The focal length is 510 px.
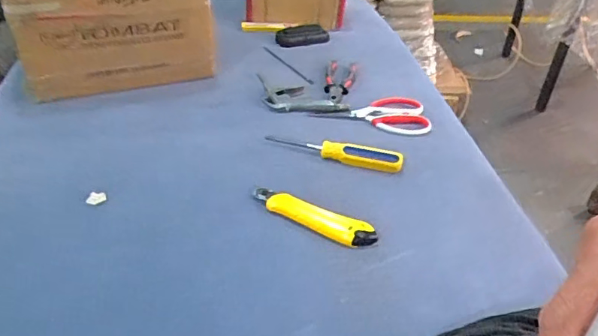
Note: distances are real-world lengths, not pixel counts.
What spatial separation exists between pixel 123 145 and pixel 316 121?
294 millimetres

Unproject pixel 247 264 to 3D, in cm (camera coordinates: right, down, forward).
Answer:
(-5.9, 11.0, 57.7)

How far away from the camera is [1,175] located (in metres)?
0.671

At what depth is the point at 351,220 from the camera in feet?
1.981

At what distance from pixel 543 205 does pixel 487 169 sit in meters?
1.299

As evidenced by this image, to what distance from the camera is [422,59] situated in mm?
2271

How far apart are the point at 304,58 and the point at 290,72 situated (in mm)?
78

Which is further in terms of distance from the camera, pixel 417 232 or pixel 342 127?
pixel 342 127

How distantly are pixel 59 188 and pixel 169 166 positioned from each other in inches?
5.50

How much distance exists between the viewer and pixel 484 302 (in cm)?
54.1

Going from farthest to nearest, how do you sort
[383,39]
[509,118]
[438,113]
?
1. [509,118]
2. [383,39]
3. [438,113]

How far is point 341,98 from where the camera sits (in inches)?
34.15

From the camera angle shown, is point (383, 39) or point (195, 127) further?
point (383, 39)

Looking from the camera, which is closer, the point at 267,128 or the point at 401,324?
the point at 401,324

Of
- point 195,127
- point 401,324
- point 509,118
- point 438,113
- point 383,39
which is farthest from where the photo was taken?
point 509,118

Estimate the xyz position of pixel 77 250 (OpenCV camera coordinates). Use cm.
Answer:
(-25.5, 9.5, 58.2)

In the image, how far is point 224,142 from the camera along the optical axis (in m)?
0.744

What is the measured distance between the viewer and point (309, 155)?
2.406 feet

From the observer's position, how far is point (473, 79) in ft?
8.816

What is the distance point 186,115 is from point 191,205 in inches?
8.12

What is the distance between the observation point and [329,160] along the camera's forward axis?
0.726 meters

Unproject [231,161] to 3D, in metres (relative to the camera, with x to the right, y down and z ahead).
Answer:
(-0.095, -0.009, 0.716)

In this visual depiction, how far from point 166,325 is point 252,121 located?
1.189 ft
